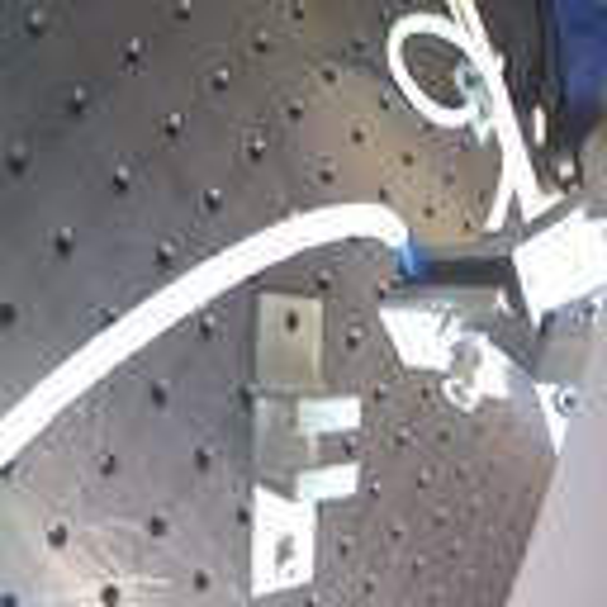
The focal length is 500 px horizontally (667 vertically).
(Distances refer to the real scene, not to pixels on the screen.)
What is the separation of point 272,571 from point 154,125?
0.133 metres

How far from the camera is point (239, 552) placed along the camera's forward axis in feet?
0.588

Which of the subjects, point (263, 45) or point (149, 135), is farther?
point (263, 45)

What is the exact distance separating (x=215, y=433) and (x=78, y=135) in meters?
0.091

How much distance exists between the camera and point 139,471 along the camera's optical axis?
15.7cm

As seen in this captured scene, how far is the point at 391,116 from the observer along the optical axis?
235mm

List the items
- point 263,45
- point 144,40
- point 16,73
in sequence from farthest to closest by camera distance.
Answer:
point 263,45 → point 144,40 → point 16,73

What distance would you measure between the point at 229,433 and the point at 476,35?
0.243 m

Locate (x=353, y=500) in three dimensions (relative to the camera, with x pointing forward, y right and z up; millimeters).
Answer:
(215, 24, -66)

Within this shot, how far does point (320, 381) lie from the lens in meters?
0.202

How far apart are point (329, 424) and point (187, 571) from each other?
0.065 metres

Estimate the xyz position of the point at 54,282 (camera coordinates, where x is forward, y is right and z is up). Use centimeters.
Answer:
(14.2, -7.6, 0.5)

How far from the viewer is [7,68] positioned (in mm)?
132

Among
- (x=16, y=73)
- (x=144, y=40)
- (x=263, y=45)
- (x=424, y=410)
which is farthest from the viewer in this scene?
(x=424, y=410)

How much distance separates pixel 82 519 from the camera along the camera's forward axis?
0.145 meters

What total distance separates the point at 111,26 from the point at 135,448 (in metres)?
0.108

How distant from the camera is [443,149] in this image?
26.0 cm

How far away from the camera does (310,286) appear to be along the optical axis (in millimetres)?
202

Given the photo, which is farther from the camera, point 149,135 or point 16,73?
point 149,135

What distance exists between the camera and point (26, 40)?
0.136m

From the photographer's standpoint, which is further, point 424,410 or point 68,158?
point 424,410

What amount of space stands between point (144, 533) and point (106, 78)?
4.56 inches

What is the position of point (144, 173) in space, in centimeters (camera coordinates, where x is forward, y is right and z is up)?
(16.0, -5.2, 3.3)
